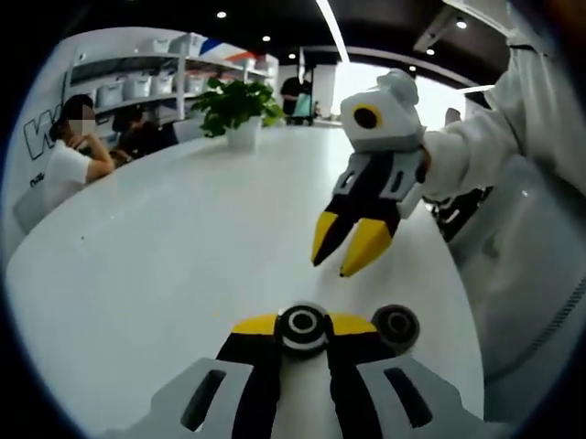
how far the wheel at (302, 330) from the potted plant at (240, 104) around 68.8 centimeters
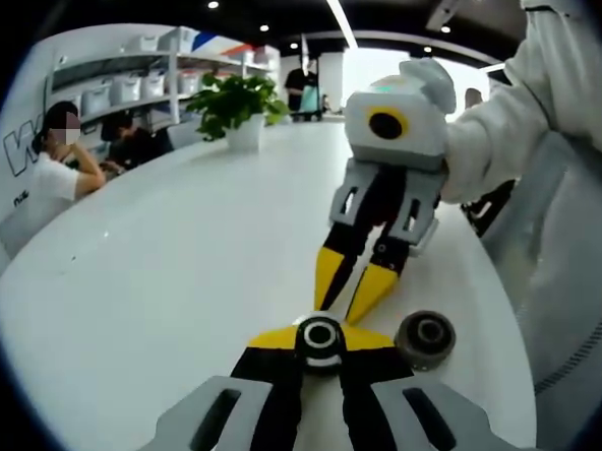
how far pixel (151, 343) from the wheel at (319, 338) around 13.3 centimeters
